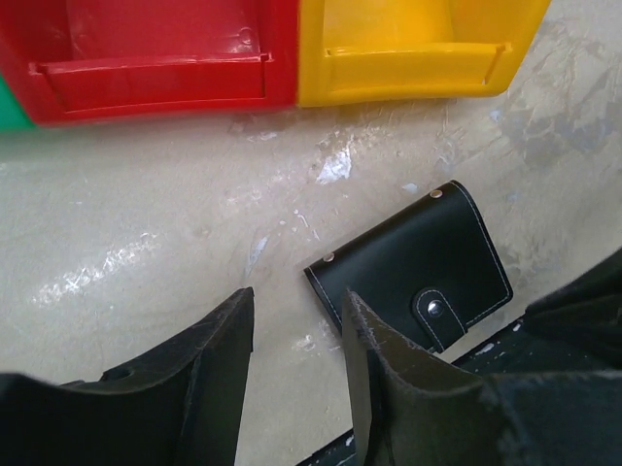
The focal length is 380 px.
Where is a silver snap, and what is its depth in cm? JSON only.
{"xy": [434, 306], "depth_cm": 20.8}
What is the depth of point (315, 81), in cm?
17.9
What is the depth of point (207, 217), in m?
0.210
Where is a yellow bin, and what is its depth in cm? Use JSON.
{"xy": [365, 49], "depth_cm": 17.9}
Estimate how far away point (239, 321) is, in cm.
11.4
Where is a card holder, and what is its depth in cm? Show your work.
Pixel: (426, 269)
Endpoints: (380, 224), (452, 342)
Size in pixels = sqrt((452 - 380)**2 + (342 - 224)**2) = 138 px
Real size ~ 7.8 cm
Depth = focal length * real size / size in pixels = 380 * 7.8 / 138 = 21.5 cm
